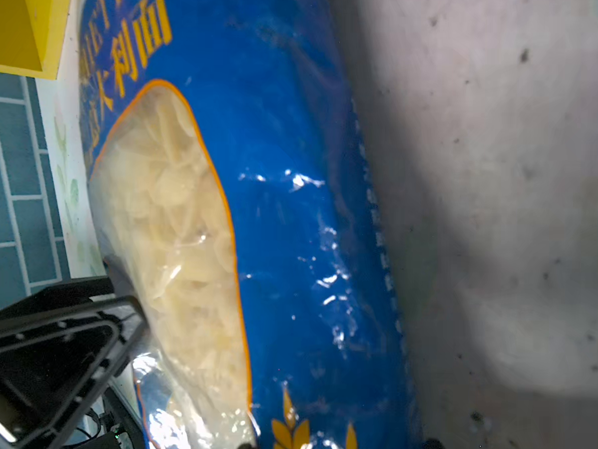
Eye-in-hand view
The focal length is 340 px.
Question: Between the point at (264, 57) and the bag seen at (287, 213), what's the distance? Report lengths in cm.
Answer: They're about 3.2 cm apart.

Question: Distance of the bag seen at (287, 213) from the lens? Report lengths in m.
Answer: I'd estimate 0.079 m.

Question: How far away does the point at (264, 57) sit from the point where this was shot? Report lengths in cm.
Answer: The camera is 7.9 cm from the point at (264, 57).

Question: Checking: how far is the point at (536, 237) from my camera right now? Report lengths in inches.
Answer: Around 2.9 in.

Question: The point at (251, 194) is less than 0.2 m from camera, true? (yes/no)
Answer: Yes.

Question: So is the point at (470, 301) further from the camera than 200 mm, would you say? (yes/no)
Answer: No.

